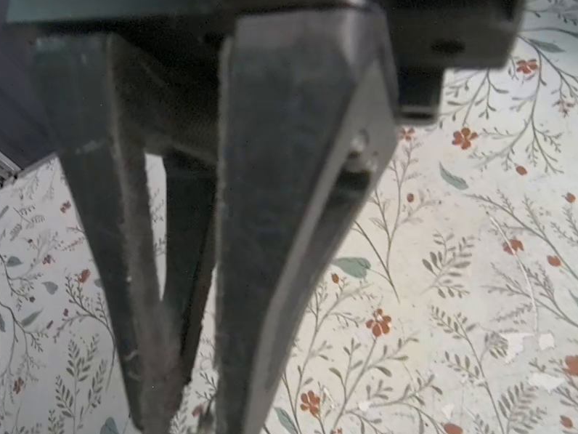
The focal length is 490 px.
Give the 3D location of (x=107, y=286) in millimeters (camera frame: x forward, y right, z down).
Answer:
(93, -37, 13)

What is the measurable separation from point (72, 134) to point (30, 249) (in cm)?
57.2

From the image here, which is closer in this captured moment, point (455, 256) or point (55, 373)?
point (455, 256)

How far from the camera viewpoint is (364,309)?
1.312 feet

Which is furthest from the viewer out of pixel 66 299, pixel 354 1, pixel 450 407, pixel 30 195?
pixel 30 195

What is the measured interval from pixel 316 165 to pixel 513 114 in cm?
40.7

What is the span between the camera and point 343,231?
4.65 inches

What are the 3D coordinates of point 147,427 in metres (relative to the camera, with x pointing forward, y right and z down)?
(0.101, -0.031, 0.042)

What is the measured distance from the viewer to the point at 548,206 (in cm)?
39.4

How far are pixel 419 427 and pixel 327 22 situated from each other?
327 mm

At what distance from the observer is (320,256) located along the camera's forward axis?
114 mm

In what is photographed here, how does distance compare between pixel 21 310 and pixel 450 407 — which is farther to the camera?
pixel 21 310

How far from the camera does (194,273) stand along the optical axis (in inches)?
4.78

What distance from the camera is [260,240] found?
81mm

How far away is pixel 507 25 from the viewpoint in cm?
9.6

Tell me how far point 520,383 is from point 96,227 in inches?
12.78

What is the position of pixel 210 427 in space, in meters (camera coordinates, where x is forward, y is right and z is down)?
(0.103, -0.017, 0.042)

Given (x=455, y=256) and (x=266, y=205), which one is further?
(x=455, y=256)

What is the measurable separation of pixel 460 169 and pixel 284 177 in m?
0.378

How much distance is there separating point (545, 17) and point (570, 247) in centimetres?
20.7

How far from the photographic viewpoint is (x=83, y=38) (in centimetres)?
8.1

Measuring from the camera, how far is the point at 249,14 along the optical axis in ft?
0.241

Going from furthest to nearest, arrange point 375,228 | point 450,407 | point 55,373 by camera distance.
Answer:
point 55,373 → point 375,228 → point 450,407
